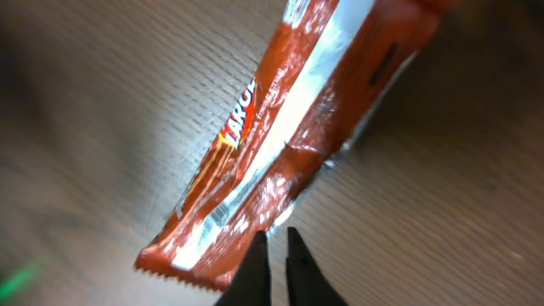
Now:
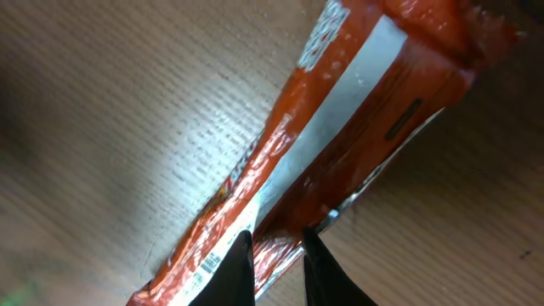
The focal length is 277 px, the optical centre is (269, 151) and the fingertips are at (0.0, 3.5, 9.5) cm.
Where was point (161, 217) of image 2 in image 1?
[163, 168]
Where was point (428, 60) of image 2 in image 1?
[399, 8]
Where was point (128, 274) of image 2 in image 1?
[135, 225]
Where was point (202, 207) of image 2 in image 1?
[202, 157]
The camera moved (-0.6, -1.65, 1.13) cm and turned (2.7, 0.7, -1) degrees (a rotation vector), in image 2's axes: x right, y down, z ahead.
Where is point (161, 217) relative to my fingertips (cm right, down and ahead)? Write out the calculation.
Match in image 1: (163, 168)
Lens distortion: small
With the camera's turn undone = (163, 168) rotated by (-2.7, -0.7, 1) degrees = (158, 179)
Shift in y = 179 - 217 = -38 px
Pixels from centre = 179 - 151 = 28 px
Depth = (focal length · move down - pixels from centre · move ahead) / shift = (277 · (-1.65) - 28 · 1.13) / (-38) = (-457.05 - 31.64) / (-38) = -488.69 / (-38) = 12.9 cm
Right of the camera = (x - centre x) · depth / focal length = (161 - 269) · 12.9 / 277 = -5.0 cm
Down from the camera = (y - centre y) · depth / focal length = (217 - 151) · 12.9 / 277 = 3.1 cm
Offset = (right, down, depth) - fingertips = (-5.0, 3.1, 12.9) - (0.0, 3.5, 9.5) = (-5.0, -0.4, 3.4) cm
Between the fingers? no
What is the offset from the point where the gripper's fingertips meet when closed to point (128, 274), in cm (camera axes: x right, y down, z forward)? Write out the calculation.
Match in image 1: (135, 225)
Lens distortion: small
With the camera's turn undone = (135, 225) rotated by (-2.7, -0.7, 1) degrees = (128, 237)
Shift in y = 237 - 274 = -37 px
Pixels from centre = 237 - 151 = 86 px
Depth = (focal length · move down - pixels from centre · move ahead) / shift = (277 · (-1.65) - 86 · 1.13) / (-37) = (-457.05 - 97.18) / (-37) = -554.23 / (-37) = 15.0 cm
Right of the camera = (x - centre x) · depth / focal length = (128 - 269) · 15.0 / 277 = -7.6 cm
Down from the camera = (y - centre y) · depth / focal length = (274 - 151) · 15.0 / 277 = 6.7 cm
Offset = (right, down, depth) - fingertips = (-7.6, 6.7, 15.0) - (0.0, 3.5, 9.5) = (-7.6, 3.2, 5.5) cm
Between the fingers? no
